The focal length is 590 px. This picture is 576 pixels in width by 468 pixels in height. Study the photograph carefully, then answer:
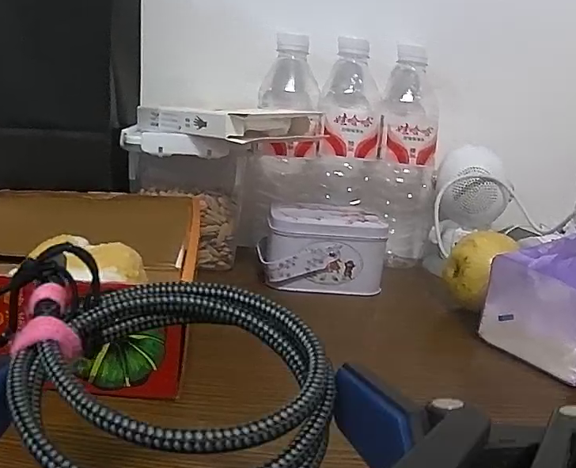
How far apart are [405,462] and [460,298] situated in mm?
423

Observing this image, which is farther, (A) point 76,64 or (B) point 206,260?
(B) point 206,260

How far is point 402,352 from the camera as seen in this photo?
16.01 inches

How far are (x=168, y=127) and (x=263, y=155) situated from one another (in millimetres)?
95

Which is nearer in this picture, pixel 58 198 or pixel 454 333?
pixel 454 333

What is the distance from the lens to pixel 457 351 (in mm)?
414

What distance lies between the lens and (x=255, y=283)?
516 mm

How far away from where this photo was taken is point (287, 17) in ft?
1.91

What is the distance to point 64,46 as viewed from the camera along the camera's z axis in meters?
0.47

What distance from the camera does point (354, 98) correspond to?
0.59 m

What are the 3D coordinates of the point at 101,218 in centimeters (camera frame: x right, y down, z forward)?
(-16.4, -1.4, 50.0)

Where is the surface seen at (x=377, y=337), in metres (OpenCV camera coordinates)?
(0.068, 0.076, 0.428)

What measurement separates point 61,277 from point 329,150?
0.43m

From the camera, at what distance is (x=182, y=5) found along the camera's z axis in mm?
576

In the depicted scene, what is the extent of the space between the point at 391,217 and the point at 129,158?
0.26 m

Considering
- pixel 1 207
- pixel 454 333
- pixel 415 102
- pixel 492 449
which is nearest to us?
pixel 492 449

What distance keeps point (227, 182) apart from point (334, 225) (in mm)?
101

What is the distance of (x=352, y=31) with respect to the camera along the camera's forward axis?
58.8 cm

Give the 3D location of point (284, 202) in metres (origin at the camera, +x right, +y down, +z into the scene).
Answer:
(-0.003, -0.030, 0.561)

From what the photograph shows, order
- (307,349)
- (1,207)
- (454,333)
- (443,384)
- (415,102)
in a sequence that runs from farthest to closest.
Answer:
(415,102) > (1,207) > (454,333) > (443,384) > (307,349)

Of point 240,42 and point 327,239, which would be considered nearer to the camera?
point 327,239

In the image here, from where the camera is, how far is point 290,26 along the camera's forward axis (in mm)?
586

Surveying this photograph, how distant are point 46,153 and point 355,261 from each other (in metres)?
0.29
